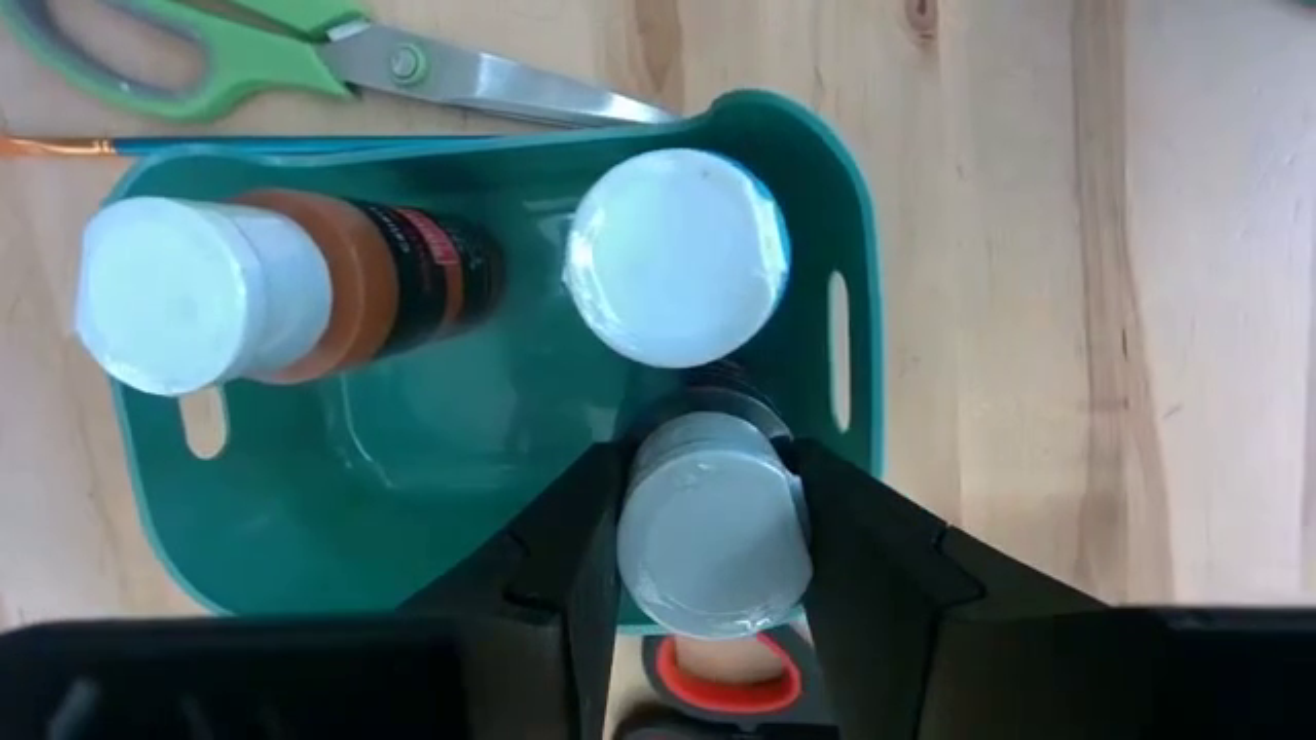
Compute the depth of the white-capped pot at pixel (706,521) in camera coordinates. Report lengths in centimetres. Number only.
8.7
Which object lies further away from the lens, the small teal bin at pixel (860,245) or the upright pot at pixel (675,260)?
small teal bin
